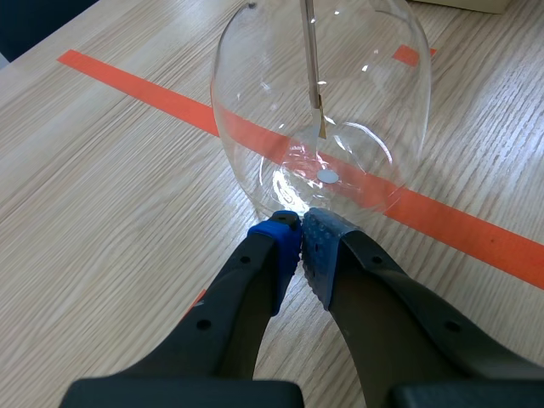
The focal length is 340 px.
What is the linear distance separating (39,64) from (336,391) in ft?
1.364

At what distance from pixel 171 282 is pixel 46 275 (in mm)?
84

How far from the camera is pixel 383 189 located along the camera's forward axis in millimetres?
176

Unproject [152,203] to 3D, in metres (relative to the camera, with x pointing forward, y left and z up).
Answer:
(0.208, 0.076, 0.005)

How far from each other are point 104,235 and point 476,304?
201 mm

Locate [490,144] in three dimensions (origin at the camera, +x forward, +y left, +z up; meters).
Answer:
(0.177, -0.115, 0.036)

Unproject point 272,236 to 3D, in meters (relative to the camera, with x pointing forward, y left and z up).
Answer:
(0.103, 0.001, -0.008)

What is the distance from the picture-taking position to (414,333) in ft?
0.224

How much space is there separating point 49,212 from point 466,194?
25.5 centimetres

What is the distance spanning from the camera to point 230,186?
0.660 feet

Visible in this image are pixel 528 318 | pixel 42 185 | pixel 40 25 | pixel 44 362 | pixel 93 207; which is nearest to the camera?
pixel 528 318

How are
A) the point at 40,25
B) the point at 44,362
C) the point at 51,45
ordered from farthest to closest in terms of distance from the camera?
the point at 40,25, the point at 51,45, the point at 44,362

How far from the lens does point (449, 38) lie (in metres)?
0.229

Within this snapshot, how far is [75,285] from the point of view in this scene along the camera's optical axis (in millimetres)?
189

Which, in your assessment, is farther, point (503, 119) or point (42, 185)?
point (42, 185)

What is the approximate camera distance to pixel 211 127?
233 millimetres

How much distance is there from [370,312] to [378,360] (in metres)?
0.012

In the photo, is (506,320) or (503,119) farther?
(503,119)

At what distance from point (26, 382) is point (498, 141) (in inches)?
10.72

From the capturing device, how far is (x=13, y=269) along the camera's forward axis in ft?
0.675

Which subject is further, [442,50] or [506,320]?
[442,50]

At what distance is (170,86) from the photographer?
0.891 feet

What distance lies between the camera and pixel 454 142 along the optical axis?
7.19 inches
